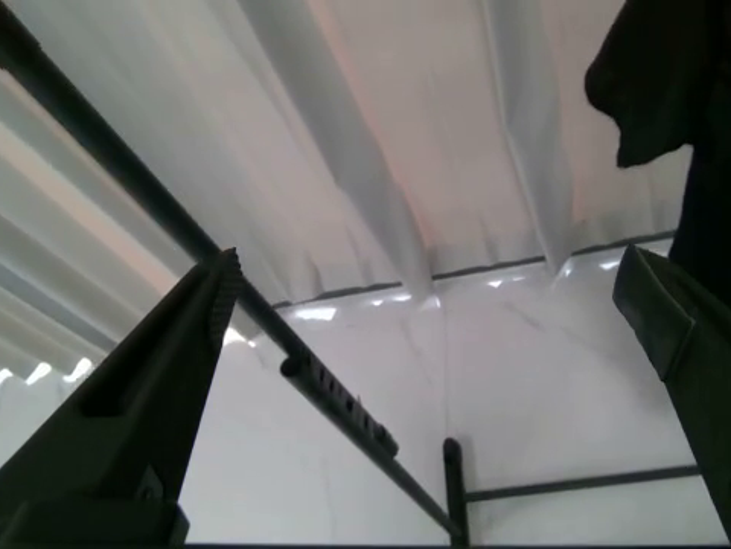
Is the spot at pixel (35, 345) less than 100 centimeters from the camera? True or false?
false
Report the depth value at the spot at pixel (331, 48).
100 centimeters
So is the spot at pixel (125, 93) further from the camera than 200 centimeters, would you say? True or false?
false
